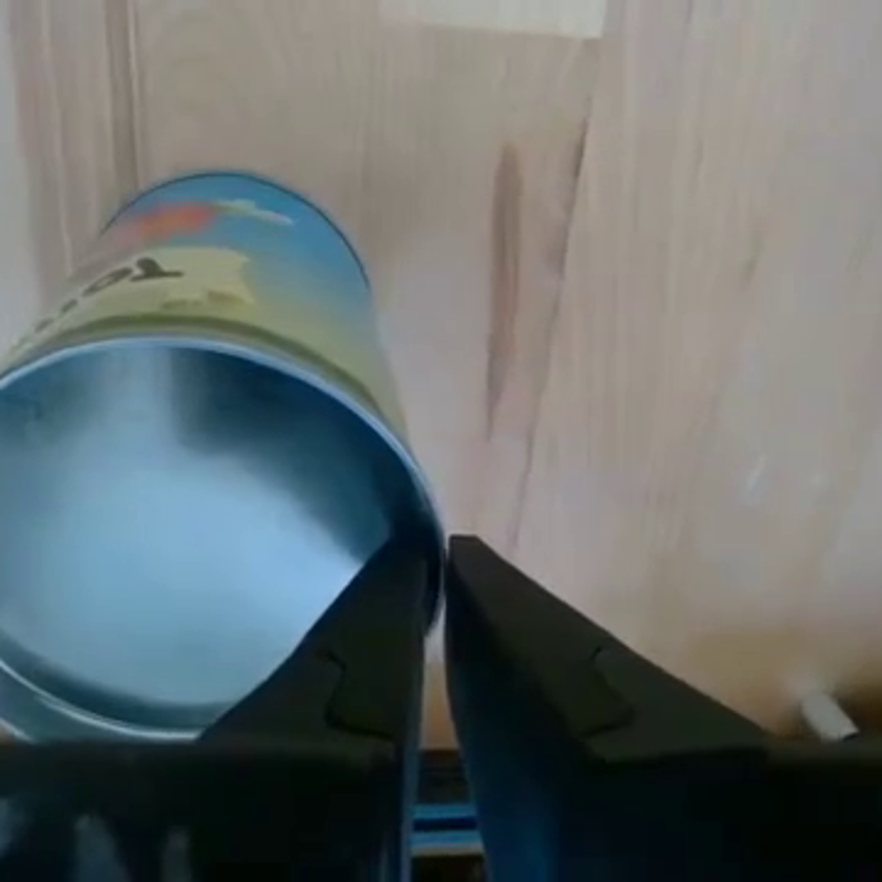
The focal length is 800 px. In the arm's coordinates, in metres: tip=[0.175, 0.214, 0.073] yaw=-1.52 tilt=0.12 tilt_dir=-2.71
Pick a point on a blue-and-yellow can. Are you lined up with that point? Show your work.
Blue-and-yellow can: at (172, 552)
Spot straight below the gripper: (398, 342)
Offset right in the picture: about -0.038 m
Offset up in the picture: about 0.000 m
Picture right, in the arm's axes = (cos(yaw), sin(yaw)) = (cos(-1.52), sin(-1.52)) = (0.051, -0.999)
Picture up, in the arm's axes = (-sin(yaw), cos(yaw)) = (0.999, 0.051)
Move = offset right * picture right + offset up * picture up = -0.038 * (0.051, -0.999) + 0.000 * (0.999, 0.051) = (-0.002, 0.038) m
Goal = tip + move = (0.175, 0.214) + (-0.002, 0.038) = (0.173, 0.252) m
Distance to move = sqrt((-0.002)^2 + 0.038^2) = 0.038 m
Lined up (within 0.02 m)? 0.038 >= 0.02, so no
